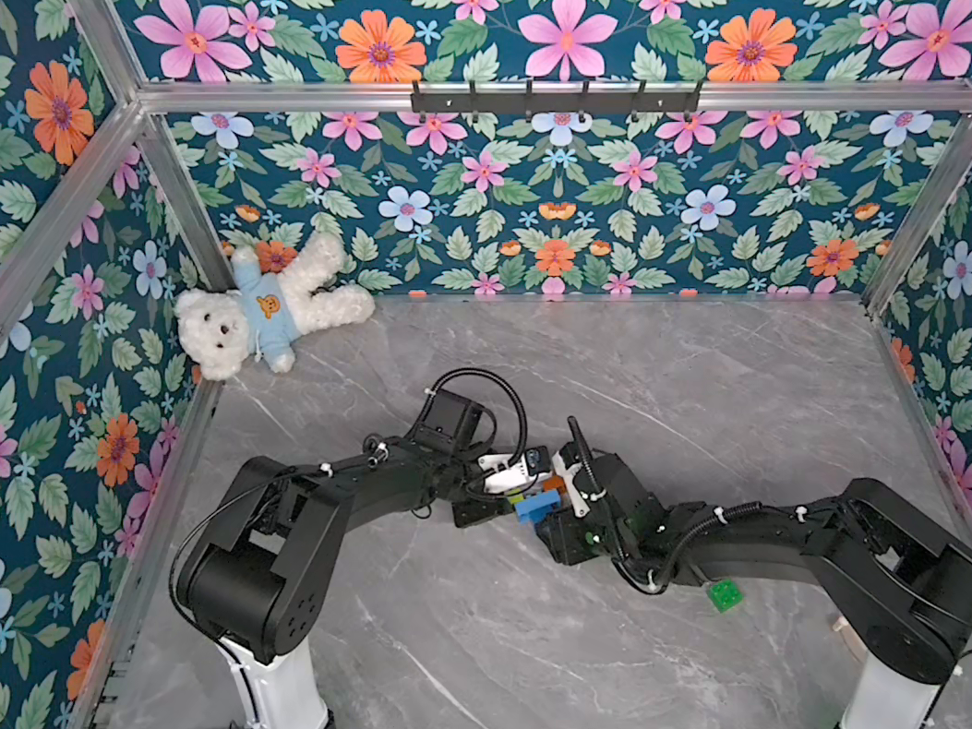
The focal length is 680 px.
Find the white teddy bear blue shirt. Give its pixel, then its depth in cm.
(260, 318), 109.6 cm
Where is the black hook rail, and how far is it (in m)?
(642, 101), 0.930 m
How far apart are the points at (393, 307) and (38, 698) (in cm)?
73.3
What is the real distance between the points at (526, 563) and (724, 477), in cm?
32.3
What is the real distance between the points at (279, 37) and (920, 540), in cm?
92.5
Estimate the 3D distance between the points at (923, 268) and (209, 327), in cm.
117.4
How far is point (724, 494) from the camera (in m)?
0.997
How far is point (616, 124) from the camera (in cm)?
100.2
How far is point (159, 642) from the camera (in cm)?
85.6
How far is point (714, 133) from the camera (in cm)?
101.9
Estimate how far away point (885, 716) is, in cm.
59.0
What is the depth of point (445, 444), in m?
0.780
